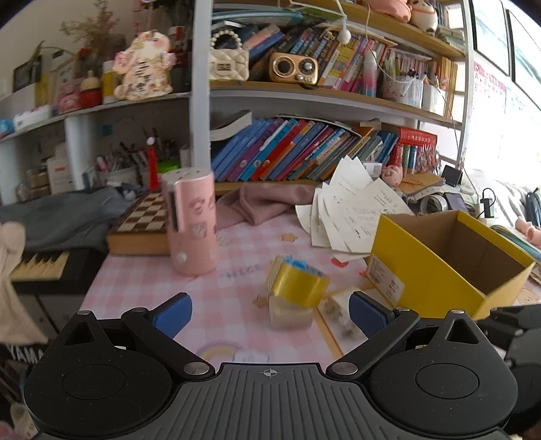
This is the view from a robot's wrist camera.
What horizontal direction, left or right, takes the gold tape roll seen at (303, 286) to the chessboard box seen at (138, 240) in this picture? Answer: Left.
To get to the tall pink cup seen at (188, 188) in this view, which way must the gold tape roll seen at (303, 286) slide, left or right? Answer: Left.
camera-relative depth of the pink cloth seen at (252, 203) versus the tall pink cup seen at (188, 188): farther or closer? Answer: Farther.
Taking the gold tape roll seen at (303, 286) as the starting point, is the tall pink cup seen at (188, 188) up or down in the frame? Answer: Up.
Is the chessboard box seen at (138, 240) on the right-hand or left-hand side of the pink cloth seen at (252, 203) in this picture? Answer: Left.
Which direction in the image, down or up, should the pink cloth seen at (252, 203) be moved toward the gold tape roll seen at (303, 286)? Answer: Down.
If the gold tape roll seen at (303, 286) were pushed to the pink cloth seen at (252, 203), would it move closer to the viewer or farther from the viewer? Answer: Farther.
